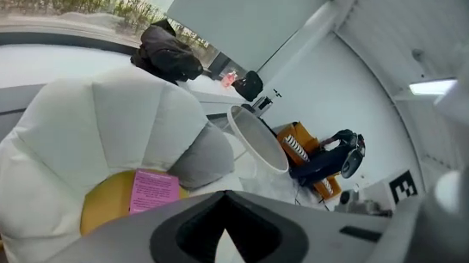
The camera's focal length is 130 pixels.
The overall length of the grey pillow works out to 11.7 inches.
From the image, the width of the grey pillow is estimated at 8.2 inches.
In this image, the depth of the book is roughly 15.4 inches.
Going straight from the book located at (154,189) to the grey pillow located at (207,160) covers 9.7 inches.
